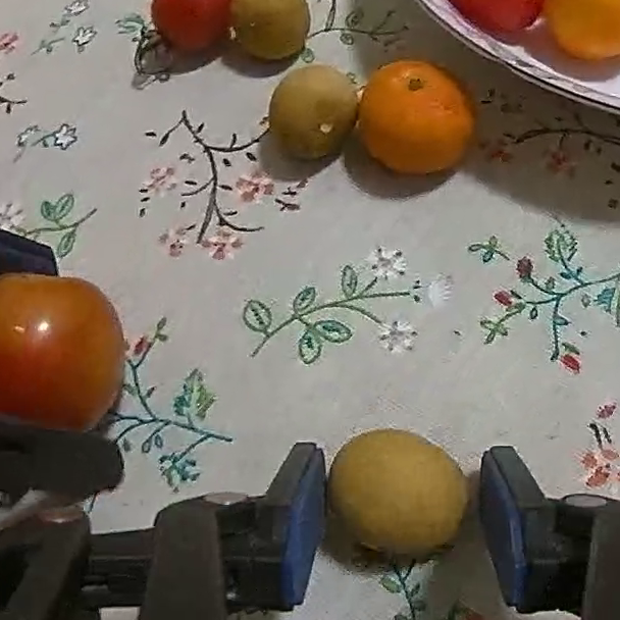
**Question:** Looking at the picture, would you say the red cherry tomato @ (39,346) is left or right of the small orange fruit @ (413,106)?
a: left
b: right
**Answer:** a

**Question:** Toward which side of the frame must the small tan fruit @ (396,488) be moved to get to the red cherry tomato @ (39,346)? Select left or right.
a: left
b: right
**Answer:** a

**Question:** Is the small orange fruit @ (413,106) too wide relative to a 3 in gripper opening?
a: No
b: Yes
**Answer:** a

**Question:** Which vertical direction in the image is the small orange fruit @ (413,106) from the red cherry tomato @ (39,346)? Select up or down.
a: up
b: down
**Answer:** a

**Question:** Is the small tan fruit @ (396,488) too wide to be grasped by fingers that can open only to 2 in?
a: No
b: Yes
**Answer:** a

